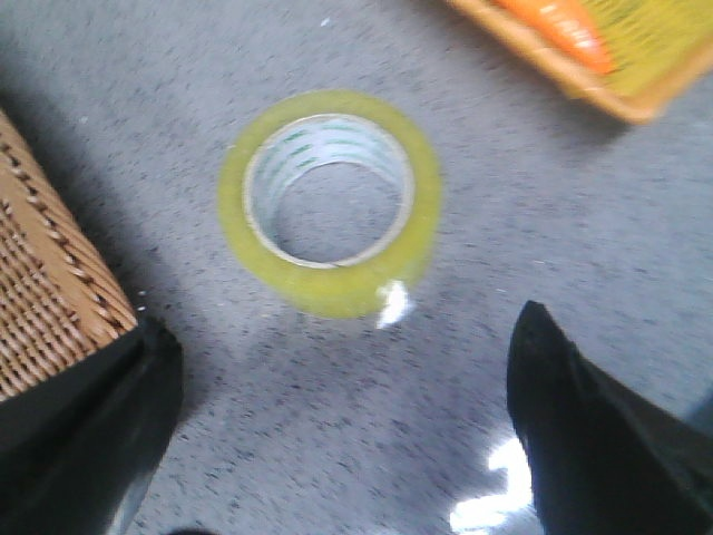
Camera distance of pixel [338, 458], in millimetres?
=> 267 millimetres.
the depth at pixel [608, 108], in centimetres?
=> 24.1 centimetres.
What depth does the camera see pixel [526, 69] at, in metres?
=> 0.329 metres.
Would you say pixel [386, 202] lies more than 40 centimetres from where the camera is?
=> No.
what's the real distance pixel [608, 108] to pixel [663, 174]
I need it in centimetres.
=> 8.2 centimetres.
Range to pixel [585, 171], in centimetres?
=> 30.3 centimetres.
